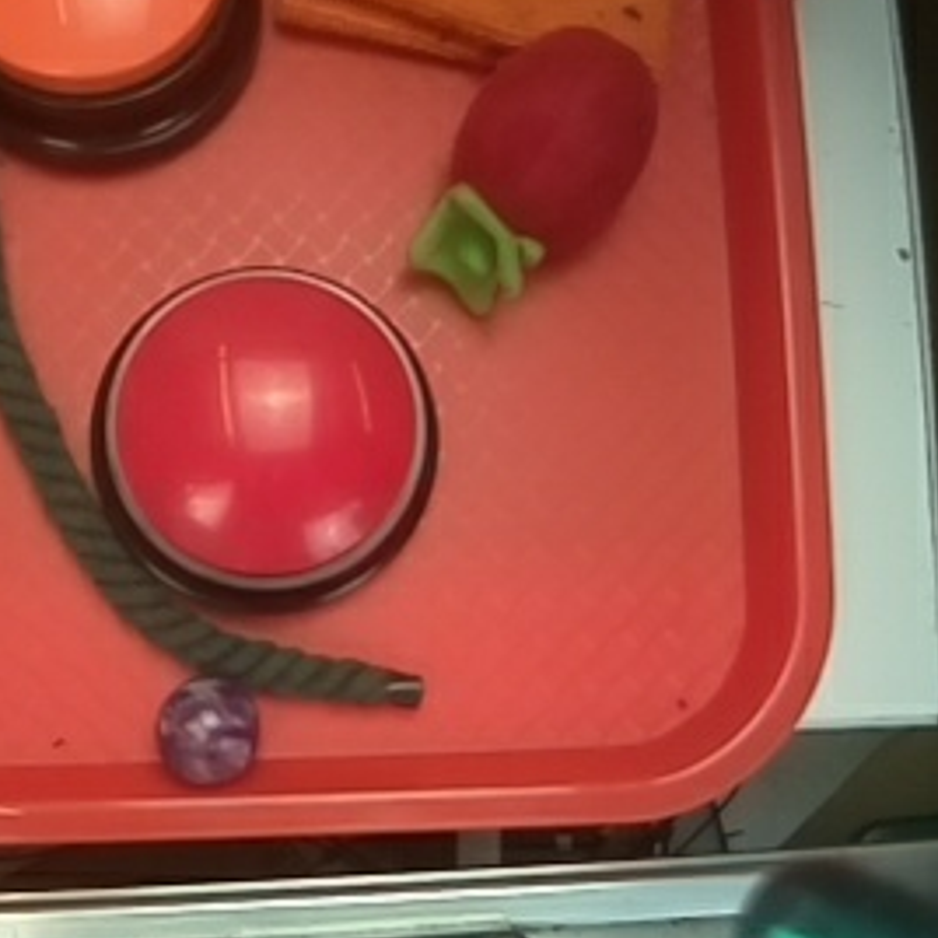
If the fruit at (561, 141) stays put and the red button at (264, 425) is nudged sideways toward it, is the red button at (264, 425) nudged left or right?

right

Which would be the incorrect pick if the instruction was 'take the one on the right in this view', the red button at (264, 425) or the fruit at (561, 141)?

the red button

